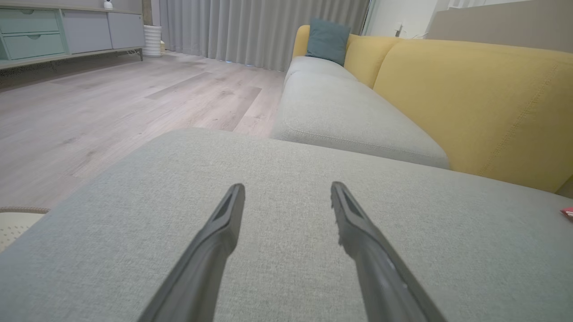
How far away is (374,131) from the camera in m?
0.671

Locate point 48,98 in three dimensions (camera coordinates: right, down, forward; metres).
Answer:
(-1.514, -0.464, 1.306)

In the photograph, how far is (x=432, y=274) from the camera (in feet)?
0.748

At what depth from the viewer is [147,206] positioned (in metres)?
0.254

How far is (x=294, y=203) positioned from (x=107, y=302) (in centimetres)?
20.7

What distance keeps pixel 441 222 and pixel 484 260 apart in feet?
0.205

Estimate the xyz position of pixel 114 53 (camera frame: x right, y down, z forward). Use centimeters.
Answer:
(-214.9, -147.7, 264.4)

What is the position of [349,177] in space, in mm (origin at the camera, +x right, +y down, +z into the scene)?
(105, 11, 363)

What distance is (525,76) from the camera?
0.530 m

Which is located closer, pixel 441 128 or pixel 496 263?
pixel 496 263

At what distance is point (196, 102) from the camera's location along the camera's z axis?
166.0 cm

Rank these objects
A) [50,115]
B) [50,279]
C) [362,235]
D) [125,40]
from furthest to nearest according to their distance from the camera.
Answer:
1. [125,40]
2. [50,115]
3. [50,279]
4. [362,235]

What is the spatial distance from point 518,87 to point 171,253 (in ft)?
2.774

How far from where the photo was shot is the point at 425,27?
1.573m

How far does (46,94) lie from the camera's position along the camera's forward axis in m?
1.353

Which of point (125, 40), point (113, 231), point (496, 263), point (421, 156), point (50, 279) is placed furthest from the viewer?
point (125, 40)

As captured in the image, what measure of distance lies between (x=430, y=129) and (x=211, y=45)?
3.558 meters

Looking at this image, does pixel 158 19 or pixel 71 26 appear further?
pixel 158 19

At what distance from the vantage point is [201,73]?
2.506m

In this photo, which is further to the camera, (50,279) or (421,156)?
(421,156)

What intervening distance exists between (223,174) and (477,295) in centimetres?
33.3

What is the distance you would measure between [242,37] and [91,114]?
8.989 ft

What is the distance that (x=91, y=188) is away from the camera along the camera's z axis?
0.909 feet
